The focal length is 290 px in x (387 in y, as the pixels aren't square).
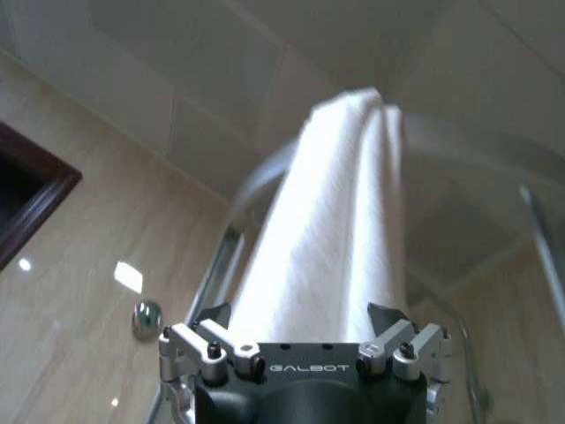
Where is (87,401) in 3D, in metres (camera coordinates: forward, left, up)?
(0.841, 0.589, -0.416)

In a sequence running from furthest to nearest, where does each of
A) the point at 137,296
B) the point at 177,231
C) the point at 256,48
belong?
the point at 177,231, the point at 137,296, the point at 256,48

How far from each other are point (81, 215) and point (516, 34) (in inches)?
55.52

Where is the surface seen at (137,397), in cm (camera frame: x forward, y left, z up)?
(88.8, 46.6, -43.0)

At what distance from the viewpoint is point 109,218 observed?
1.09 meters

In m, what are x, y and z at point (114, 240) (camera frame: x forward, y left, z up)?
(1.062, 0.641, -0.072)

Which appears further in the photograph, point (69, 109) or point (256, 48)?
point (69, 109)

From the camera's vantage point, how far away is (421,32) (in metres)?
0.74

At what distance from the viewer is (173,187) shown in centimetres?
125.1

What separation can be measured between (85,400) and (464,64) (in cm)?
128.8

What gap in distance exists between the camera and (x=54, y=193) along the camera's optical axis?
1.04 meters

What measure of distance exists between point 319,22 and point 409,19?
0.778 ft

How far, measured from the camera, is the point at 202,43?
3.058 feet

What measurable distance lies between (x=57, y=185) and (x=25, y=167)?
135mm

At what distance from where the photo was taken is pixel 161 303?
102.5cm

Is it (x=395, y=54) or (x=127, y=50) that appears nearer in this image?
(x=395, y=54)

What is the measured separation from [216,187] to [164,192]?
21.9cm

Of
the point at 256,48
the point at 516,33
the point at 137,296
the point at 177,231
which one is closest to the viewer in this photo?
the point at 516,33

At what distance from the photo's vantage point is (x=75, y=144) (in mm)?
1169

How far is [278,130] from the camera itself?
1.03 metres

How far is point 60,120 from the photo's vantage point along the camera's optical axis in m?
1.18

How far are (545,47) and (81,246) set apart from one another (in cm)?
144.8
